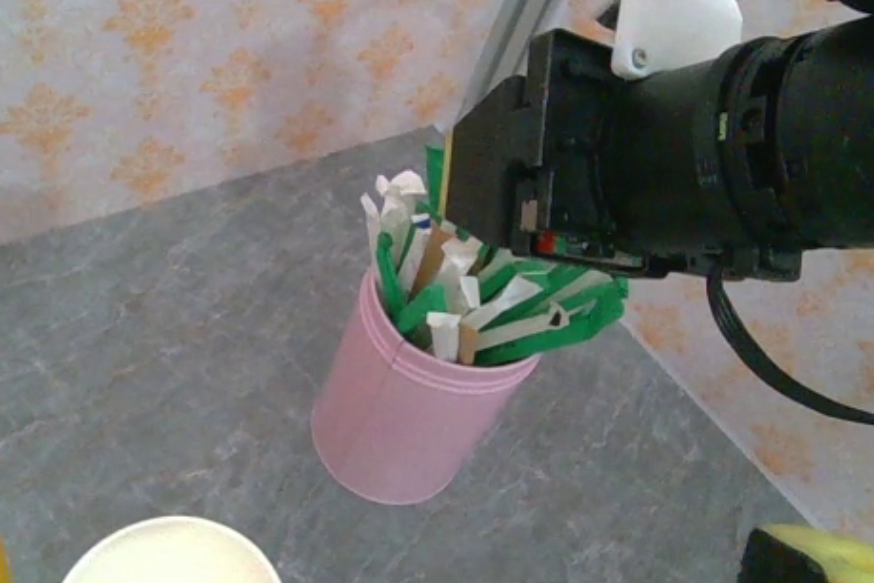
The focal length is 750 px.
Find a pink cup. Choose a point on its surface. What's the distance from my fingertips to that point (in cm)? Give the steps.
Where the fingertips would meet: pixel (369, 566), depth ≈ 9.4 cm
Pink cup: pixel (400, 416), depth ≈ 40.3 cm
Forward = object depth - fingertip depth = 40.3 - 9.4 = 30.9 cm
Right of the fingertips ≈ 2.1 cm
Down from the fingertips ≈ 3.3 cm
Total distance = √(forward² + right² + down²) = √(30.9² + 2.1² + 3.3²) = 31.1 cm
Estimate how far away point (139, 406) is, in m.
0.48
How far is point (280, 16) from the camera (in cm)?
53.5
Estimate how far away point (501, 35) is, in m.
0.68
